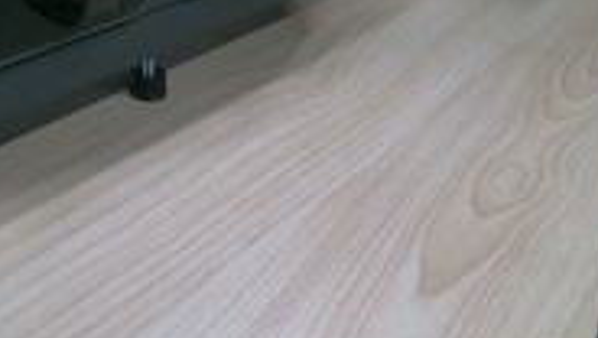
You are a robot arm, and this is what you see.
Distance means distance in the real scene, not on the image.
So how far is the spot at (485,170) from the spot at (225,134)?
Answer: 106 millimeters
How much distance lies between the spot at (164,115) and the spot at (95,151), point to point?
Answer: 40 millimeters
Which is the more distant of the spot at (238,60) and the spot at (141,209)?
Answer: The spot at (238,60)
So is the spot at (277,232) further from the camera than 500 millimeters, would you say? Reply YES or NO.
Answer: NO
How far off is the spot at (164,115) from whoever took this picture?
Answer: 298 millimeters
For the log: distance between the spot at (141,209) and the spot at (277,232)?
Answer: 48 millimeters
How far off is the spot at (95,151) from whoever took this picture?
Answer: 268 millimeters
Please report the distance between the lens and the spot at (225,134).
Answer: 292 millimeters
